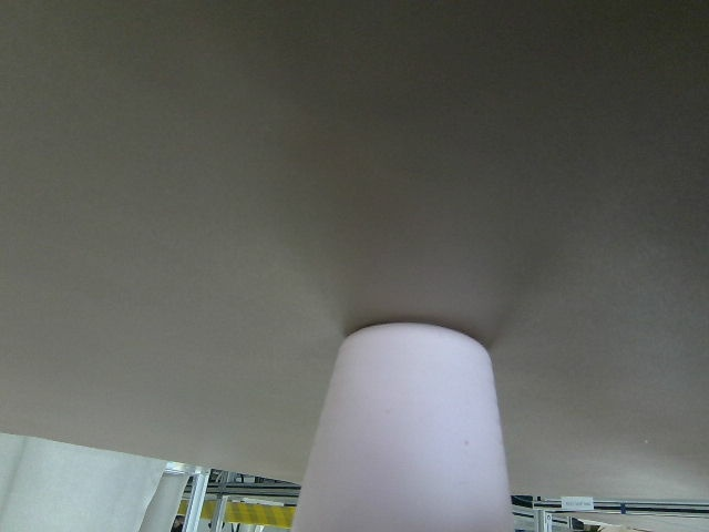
Which sits closer to the camera, the point at (158, 183) or the point at (564, 58), in this frame? Reply in plain English.
Answer:
The closer one is the point at (564, 58).
From this vantage point, how far off is the point at (437, 379)? Reply in plain English.
Answer:
That's 16.3 cm.
Kindly provide the distance between the point at (316, 147) and the point at (437, 379). Reply in plain English.
Answer:
9.0 cm or so.
Is the distance from the camera to the point at (427, 480) smaller than the distance from the camera to the point at (316, 147)?
Answer:
no
Depth estimate for the point at (78, 34), please. Reply in plain English.
Answer:
The camera is 8.6 cm from the point at (78, 34).
Q: distance between the point at (78, 34) and the point at (603, 226)? Reply in plain English.
Answer:
It comes to 11.3 cm.
What's the range from the camera to the point at (603, 226)? Reply in plain English.
Answer:
Close to 11.9 cm.
